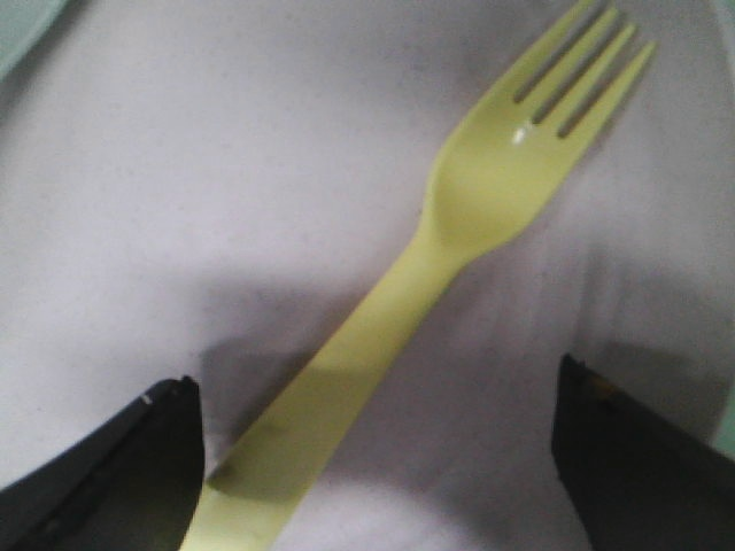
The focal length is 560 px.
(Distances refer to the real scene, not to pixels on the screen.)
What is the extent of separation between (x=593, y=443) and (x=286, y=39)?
0.334 ft

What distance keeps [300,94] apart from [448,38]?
0.035 meters

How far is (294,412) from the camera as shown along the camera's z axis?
12.6cm

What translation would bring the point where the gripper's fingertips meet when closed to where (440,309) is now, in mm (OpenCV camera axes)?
(15, -21, 16)

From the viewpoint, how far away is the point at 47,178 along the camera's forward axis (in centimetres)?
12.9

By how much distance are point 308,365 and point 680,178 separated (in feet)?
0.307

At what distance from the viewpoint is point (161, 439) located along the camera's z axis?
9.7 cm

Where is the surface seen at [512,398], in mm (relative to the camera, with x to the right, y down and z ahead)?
(35, 32, 134)

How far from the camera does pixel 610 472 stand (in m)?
0.092

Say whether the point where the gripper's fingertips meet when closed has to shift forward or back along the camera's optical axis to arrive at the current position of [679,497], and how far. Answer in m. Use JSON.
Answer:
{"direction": "back", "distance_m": 0.043}

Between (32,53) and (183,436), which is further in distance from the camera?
(32,53)

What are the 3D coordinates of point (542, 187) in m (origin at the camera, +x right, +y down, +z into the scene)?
(0.038, -0.016, 0.120)

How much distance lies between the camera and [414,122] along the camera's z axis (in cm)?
12.7

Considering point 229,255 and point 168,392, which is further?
point 229,255

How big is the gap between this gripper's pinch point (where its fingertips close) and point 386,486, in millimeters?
31

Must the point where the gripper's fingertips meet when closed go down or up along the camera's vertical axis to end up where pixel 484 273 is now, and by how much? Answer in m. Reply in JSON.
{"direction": "up", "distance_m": 0.029}

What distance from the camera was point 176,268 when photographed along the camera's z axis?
132 mm

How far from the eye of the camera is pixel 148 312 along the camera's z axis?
13.3cm

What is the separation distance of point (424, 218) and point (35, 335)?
95 millimetres

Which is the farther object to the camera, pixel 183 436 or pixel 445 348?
pixel 445 348

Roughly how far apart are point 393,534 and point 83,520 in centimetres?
8.5

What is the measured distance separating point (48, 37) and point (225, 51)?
39mm

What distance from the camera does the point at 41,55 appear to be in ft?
0.413

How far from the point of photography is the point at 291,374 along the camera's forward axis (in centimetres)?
13.4

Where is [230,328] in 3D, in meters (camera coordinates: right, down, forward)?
(-0.032, 0.016, 0.134)
